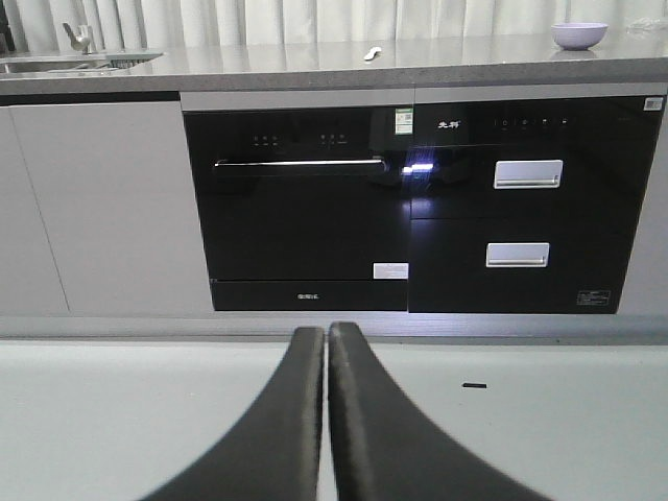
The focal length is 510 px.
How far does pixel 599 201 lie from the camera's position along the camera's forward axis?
133.6cm

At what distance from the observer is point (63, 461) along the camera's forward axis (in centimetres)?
121.2

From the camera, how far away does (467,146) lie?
51.13 inches

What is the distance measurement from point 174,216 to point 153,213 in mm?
57

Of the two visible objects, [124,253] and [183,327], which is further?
[183,327]

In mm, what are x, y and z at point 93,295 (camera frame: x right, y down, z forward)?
(-679, 201, 1570)

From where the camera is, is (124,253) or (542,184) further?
(124,253)

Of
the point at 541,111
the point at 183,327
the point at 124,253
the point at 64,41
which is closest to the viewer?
the point at 541,111

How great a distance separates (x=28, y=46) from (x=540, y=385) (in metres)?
2.026

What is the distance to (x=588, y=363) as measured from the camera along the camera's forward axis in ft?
4.752

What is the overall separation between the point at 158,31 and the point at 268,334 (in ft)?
3.748

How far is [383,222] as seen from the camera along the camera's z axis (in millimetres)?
1404

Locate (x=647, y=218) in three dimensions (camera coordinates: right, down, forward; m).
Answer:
(0.840, -0.027, 1.343)

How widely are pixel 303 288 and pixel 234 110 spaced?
1.786 ft

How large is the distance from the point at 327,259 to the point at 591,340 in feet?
2.658

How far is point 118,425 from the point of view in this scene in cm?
131.0

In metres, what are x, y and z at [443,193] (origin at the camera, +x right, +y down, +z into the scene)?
(0.321, -0.092, 1.357)

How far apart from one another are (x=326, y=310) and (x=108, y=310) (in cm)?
66.4

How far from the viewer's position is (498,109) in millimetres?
1253

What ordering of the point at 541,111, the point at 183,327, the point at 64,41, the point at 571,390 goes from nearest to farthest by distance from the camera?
the point at 541,111
the point at 571,390
the point at 183,327
the point at 64,41

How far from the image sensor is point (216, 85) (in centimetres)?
127.1

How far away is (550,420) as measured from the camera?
4.171 feet

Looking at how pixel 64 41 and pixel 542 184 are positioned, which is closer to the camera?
pixel 542 184
